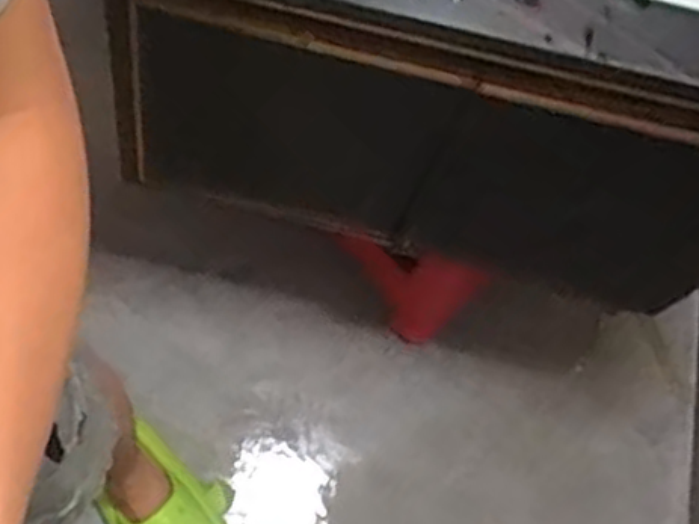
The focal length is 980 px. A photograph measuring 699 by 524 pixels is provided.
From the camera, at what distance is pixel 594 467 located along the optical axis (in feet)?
4.69

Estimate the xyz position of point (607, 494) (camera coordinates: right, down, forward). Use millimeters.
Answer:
(349, 317, 1424)

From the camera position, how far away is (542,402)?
1437 millimetres

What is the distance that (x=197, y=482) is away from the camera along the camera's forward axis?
1355 mm

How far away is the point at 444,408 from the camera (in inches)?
55.97

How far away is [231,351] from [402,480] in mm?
299

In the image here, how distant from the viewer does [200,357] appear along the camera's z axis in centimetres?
141.7

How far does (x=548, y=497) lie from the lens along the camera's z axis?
4.689 feet

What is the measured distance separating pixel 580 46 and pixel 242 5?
0.895 ft

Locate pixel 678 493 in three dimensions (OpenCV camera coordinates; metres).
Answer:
(0.434, 0.306, 1.397)

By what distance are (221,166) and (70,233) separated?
37.17 inches

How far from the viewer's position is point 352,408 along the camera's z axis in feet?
4.62

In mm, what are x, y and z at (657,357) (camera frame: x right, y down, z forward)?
(421, 129, 1434)

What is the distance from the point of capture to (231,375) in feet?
4.63

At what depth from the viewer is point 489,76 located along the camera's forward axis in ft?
2.76
